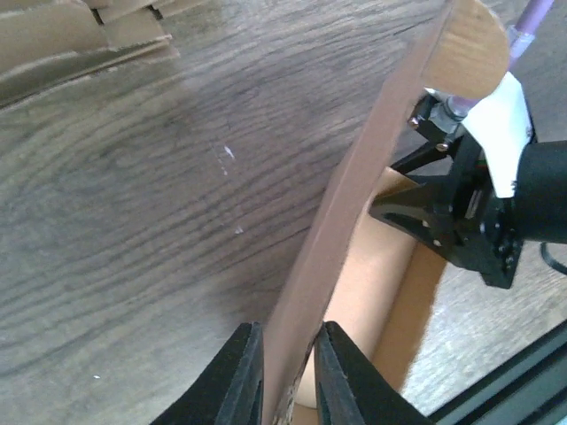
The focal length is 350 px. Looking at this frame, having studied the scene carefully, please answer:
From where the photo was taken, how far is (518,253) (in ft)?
0.67

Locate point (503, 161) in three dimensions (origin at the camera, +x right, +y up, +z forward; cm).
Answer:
(11.2, 2.8, 17.8)

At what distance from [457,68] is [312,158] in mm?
170

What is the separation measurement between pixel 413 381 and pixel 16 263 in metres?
0.31

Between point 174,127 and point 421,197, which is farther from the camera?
point 174,127

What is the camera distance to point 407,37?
31.9 cm

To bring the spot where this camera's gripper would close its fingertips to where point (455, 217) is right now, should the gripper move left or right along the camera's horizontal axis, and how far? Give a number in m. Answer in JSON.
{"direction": "right", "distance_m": 0.091}

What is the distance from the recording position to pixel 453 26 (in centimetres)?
11.5

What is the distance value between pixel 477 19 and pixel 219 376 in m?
0.13

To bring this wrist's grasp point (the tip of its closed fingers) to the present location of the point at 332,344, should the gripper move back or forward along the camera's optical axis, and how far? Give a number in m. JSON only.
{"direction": "back", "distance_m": 0.020}

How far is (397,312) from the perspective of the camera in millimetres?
265

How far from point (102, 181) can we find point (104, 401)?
0.518 ft

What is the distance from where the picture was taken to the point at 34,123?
0.26 meters

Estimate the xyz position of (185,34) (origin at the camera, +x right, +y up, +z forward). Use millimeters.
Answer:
(-85, 152, 287)

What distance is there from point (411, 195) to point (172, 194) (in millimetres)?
174

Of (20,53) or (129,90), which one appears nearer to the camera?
(20,53)

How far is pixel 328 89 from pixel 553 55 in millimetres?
239

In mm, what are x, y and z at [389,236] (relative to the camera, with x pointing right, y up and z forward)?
(81, -17, 273)

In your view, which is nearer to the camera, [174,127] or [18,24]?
[18,24]

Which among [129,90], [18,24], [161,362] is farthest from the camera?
[129,90]

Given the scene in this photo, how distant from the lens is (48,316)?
0.24 m

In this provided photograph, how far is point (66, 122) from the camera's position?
0.863 ft

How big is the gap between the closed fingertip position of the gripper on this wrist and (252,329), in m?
0.01

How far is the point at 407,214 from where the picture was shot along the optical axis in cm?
22.4

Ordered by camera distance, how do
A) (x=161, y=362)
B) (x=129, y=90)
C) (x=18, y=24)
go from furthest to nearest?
1. (x=129, y=90)
2. (x=161, y=362)
3. (x=18, y=24)

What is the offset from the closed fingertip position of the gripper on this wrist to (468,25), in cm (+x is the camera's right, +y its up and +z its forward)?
(5.9, 9.8, 1.9)

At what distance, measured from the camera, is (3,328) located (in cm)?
23.8
